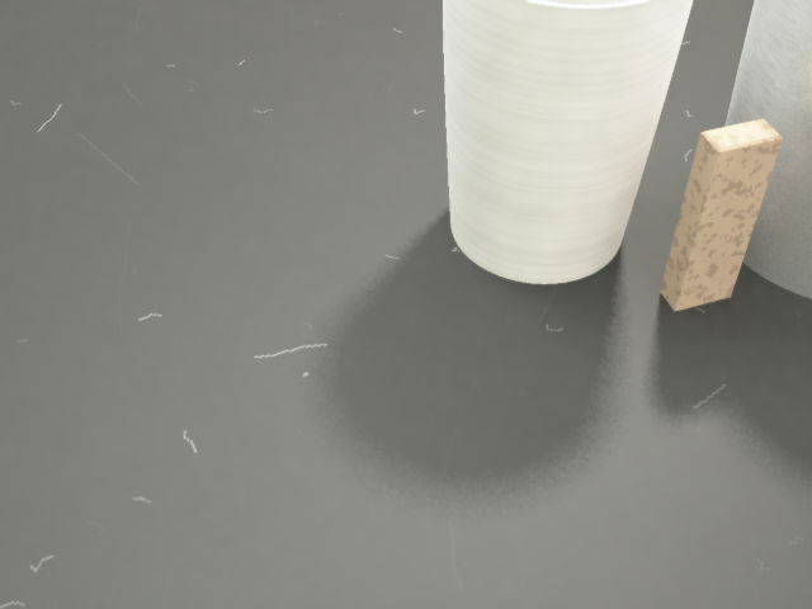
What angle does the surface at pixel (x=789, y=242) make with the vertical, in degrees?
roughly 2 degrees

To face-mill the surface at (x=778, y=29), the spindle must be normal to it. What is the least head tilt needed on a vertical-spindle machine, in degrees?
roughly 89 degrees

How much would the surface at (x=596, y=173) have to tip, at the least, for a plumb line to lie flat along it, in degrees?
roughly 4 degrees

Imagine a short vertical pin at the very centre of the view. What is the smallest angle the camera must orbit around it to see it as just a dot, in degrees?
roughly 45 degrees

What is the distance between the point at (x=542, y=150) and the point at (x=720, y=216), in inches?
roughly 2 inches

